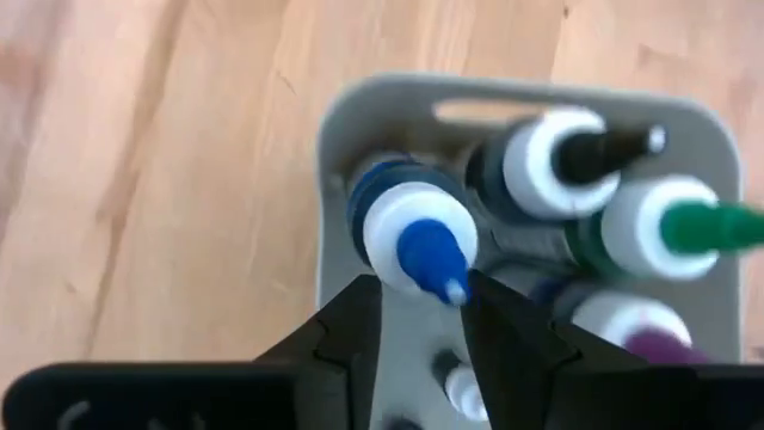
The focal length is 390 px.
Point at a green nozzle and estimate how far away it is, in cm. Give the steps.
Position in the image: (704, 227)
Opposite edges: (712, 204), (712, 250)
Span in the image = 250 − 204 = 46 px
True span ≈ 1.1 cm
Distance = focal length × true span ÷ span in the image = 390 × 1.1 ÷ 46 = 9.3 cm
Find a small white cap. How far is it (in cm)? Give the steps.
Position in the image: (640, 252)
Opposite edges: (659, 178), (659, 277)
Span in the image = 277 − 178 = 99 px
True span ≈ 2.6 cm
Distance = focal length × true span ÷ span in the image = 390 × 2.6 ÷ 99 = 10.2 cm
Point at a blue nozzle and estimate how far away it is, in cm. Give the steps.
Position in the image: (431, 257)
Opposite edges: (417, 283), (456, 243)
Span in the image = √((456 − 417)² + (283 − 243)²) = 56 px
True span ≈ 1.2 cm
Distance = focal length × true span ÷ span in the image = 390 × 1.2 ÷ 56 = 8.4 cm
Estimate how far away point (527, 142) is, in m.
0.102
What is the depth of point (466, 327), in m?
0.099
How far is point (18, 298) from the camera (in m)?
0.171
